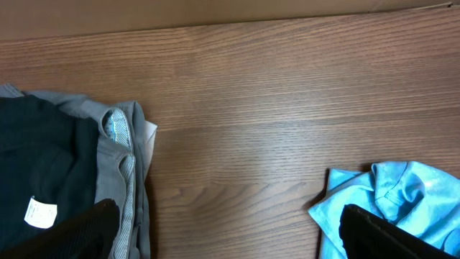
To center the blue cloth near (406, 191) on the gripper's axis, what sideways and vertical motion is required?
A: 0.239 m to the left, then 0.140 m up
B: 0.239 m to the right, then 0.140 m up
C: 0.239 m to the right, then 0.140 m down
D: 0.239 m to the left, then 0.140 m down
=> C
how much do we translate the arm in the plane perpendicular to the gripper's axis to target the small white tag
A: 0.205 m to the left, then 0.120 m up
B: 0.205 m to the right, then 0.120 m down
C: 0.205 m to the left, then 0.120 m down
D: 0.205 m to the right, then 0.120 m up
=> C
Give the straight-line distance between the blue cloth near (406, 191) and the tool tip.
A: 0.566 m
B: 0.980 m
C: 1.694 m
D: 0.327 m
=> D
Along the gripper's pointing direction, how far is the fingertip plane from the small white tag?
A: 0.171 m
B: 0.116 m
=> B
